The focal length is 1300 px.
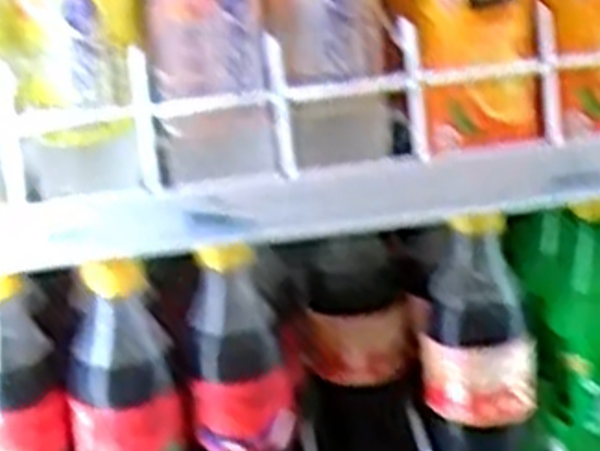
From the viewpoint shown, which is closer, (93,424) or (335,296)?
(93,424)

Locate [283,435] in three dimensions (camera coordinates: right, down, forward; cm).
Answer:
(-1.0, 12.3, 76.3)

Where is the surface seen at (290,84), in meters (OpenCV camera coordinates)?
(-0.005, -0.074, 0.682)

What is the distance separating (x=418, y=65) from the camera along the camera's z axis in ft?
2.281

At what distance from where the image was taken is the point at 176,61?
688 mm

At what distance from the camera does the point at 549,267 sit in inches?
31.70

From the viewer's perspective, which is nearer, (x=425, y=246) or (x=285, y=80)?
(x=285, y=80)

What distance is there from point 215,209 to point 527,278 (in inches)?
8.76

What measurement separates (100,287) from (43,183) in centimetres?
6.8

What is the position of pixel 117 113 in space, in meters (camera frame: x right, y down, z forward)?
(-0.099, -0.060, 0.698)

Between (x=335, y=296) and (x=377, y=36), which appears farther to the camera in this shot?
(x=335, y=296)

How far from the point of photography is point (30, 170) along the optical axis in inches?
27.95

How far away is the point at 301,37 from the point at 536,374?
0.252 metres

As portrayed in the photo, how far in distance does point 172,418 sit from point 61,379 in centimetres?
6.9

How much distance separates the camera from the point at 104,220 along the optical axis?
68.2 cm

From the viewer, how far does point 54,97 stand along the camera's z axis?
2.292 ft

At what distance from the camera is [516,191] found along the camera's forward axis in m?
0.706

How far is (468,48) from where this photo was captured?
2.266 feet

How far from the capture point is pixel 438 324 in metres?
0.765

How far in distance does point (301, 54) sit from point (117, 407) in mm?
223

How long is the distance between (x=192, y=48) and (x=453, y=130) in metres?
0.147
